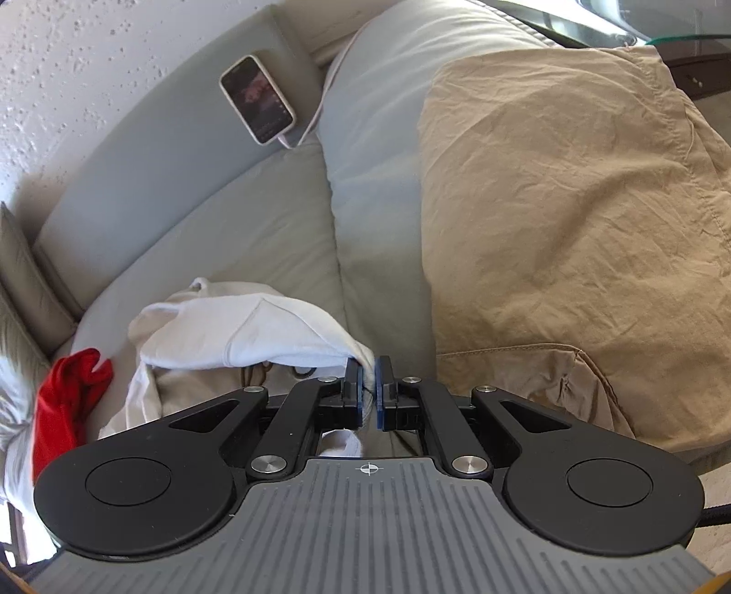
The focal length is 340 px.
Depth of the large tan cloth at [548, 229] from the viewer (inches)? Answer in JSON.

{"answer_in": 5.2}

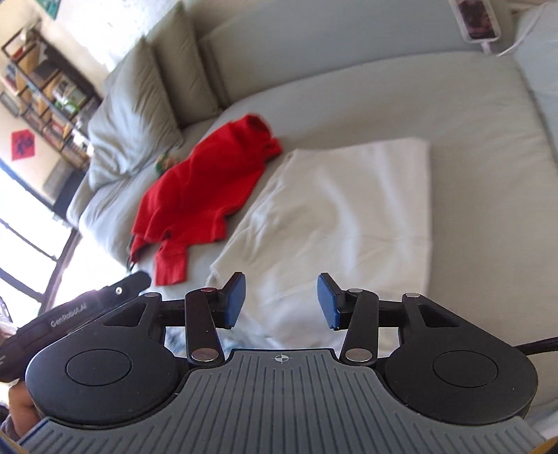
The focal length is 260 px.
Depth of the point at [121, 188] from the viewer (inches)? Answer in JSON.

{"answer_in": 36.4}

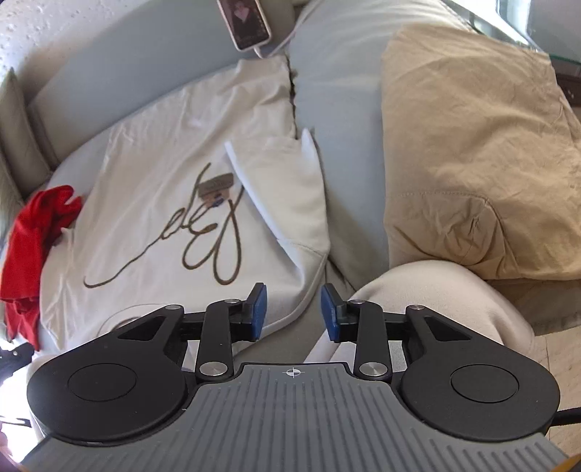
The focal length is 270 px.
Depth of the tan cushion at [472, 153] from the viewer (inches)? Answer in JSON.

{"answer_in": 5.9}

